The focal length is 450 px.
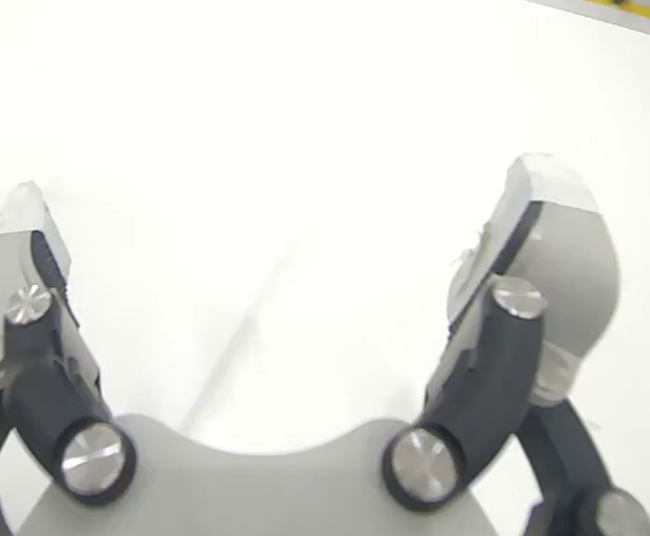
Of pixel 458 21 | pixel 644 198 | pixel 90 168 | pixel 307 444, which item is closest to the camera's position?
pixel 307 444

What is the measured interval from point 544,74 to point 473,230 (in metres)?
0.178

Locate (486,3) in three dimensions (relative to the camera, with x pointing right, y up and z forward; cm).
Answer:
(16.0, 25.0, 40.9)

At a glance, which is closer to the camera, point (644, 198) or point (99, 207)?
point (99, 207)

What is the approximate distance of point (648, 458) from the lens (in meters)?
0.250

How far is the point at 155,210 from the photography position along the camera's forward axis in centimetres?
26.5

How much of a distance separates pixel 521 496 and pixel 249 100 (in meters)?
0.275

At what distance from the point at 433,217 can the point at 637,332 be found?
4.73 inches

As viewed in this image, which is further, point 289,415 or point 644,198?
point 644,198

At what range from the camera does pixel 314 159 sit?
0.298 m

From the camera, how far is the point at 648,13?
166.6 cm

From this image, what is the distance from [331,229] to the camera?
277 mm

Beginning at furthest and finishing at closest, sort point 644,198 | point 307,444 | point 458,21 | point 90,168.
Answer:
1. point 458,21
2. point 644,198
3. point 90,168
4. point 307,444

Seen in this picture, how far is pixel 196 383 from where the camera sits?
22.9 cm

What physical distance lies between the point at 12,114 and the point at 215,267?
0.208 meters

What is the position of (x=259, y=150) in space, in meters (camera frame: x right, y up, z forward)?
(-0.042, 0.079, 0.295)

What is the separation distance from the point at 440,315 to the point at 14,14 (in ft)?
1.457

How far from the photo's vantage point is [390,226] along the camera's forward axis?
0.929 feet

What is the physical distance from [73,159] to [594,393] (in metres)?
0.330

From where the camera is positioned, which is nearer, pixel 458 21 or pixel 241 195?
pixel 241 195

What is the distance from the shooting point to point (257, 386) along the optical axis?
0.765 feet

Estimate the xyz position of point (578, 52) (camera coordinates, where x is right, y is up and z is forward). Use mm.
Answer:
(221, 183, 386)

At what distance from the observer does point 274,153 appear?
29.6cm
